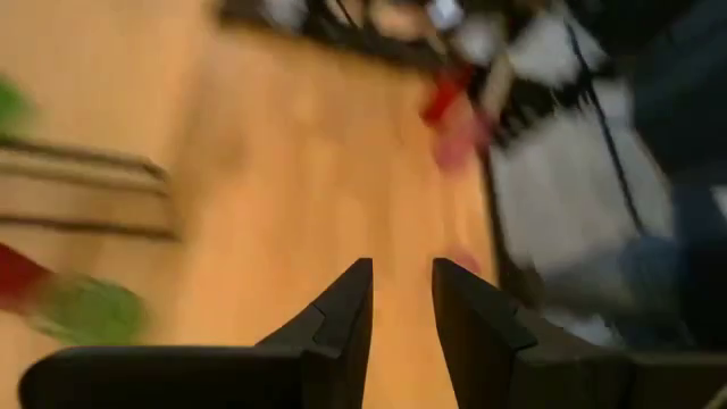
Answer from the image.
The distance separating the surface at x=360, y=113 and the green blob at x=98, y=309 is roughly 19 inches.
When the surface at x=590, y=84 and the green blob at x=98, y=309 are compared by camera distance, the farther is the surface at x=590, y=84.
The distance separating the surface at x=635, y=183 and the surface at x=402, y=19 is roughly 87 inches.
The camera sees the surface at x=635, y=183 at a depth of 90 inches.
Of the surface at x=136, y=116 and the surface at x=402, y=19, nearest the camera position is the surface at x=136, y=116.
